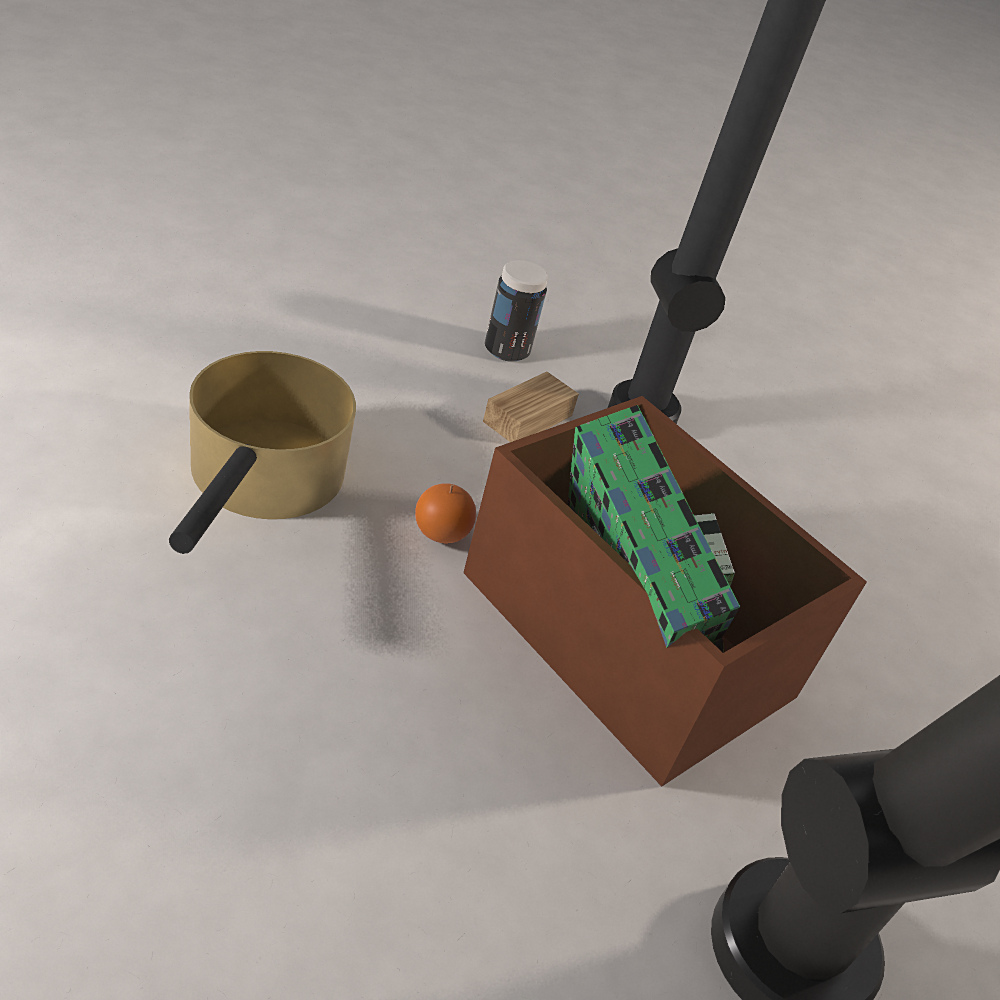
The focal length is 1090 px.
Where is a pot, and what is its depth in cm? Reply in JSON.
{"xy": [269, 419], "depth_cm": 124.8}
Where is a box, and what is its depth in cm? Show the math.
Pixel: (649, 524)
Opposite edges: (586, 423), (691, 629)
Size in the image = sqrt((691 - 586)^2 + (629 - 423)^2) = 231 px
Physical size ≈ 20.4 cm
Distance from the camera = focal length * physical size / size in the image = 1090 * 20.4 / 231 = 96.3 cm
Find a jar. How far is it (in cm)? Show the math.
Pixel: (516, 310)
Opposite edges: (503, 359), (528, 262)
Size in the image = sqrt((528 - 503)^2 + (359 - 262)^2) = 100 px
Physical size ≈ 12.8 cm
Distance from the camera = focal length * physical size / size in the image = 1090 * 12.8 / 100 = 139.5 cm
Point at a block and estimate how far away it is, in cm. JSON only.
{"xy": [530, 407], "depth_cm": 131.4}
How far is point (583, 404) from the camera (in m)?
1.40
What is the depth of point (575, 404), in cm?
136.7
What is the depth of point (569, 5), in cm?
264.2
